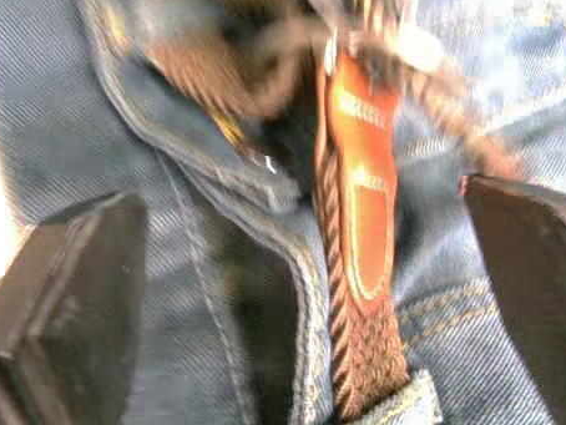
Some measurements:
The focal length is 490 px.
Looking at this photo, would you say pixel (291, 175) is nearer to the camera than pixel (71, 45)?
yes
Give me the depth of pixel (95, 271).
~71 millimetres
How far away from the viewer does pixel (267, 219) sit?
~104 millimetres
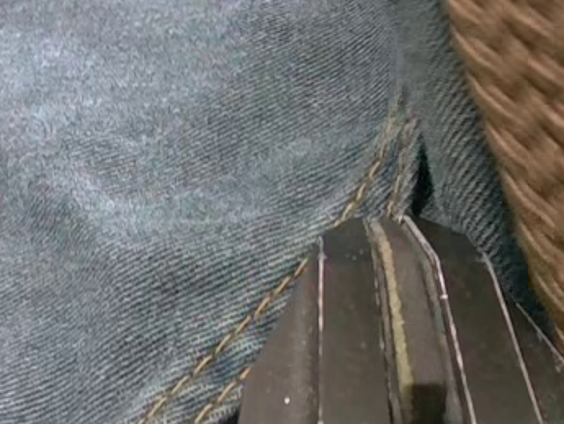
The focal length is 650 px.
Looking at this photo, would you say pixel (308, 316) is nearer to the camera than pixel (208, 364)?
yes
Give me the depth of pixel (319, 382).
~60 millimetres
How far away from the viewer does pixel (203, 99) sit?
~126 millimetres
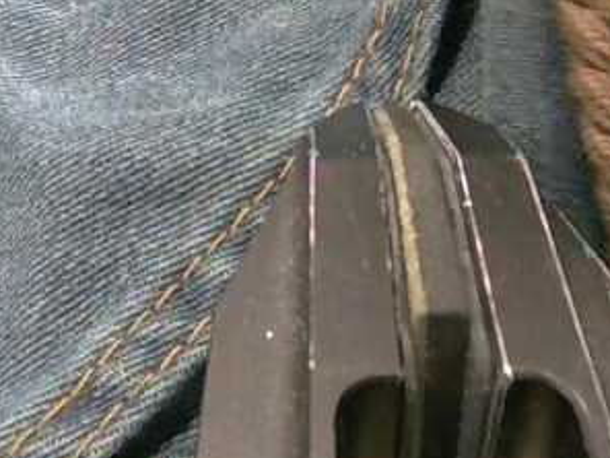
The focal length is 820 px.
Looking at this photo, would you say pixel (75, 81) is nearer to the camera than pixel (604, 277)?
no
Give me the depth of pixel (174, 419).
~90 millimetres
How far away from the viewer does pixel (79, 145) sit?
~105 millimetres
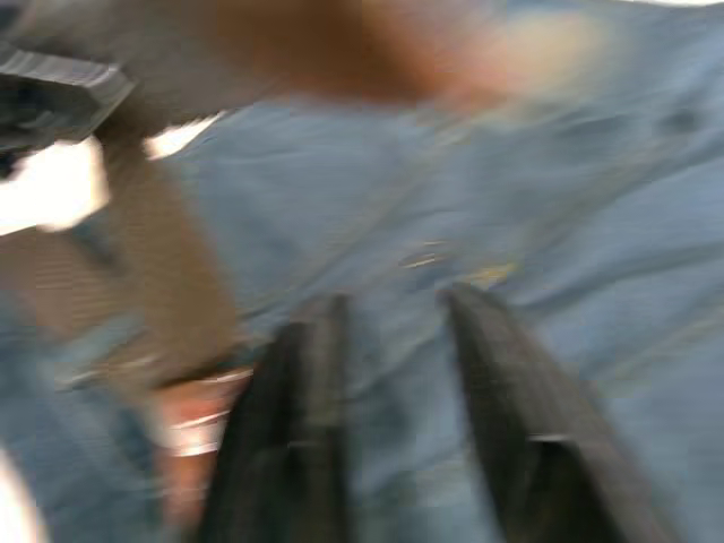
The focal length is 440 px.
Looking at this photo, would you say pixel (367, 260) is nearer to the camera than pixel (576, 324)?
no
Give me the depth of pixel (104, 520).
~168 millimetres
How far away from the viewer does pixel (414, 251) sit?
~220 millimetres
